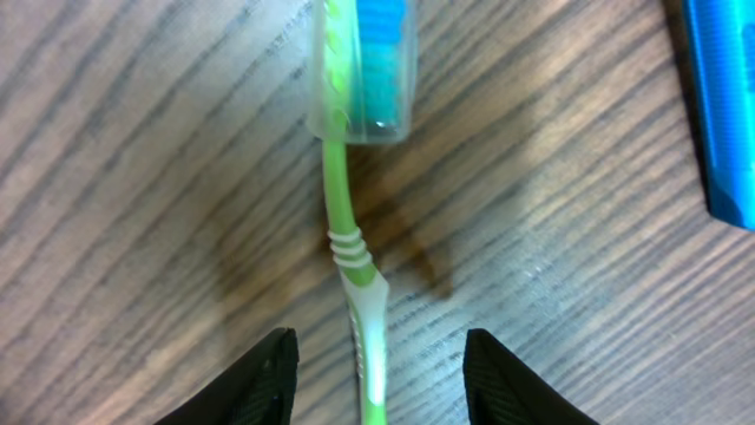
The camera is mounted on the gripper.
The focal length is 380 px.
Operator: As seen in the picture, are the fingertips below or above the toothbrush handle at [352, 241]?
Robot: below
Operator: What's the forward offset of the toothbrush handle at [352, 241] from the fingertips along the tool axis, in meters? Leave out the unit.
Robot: 0.018
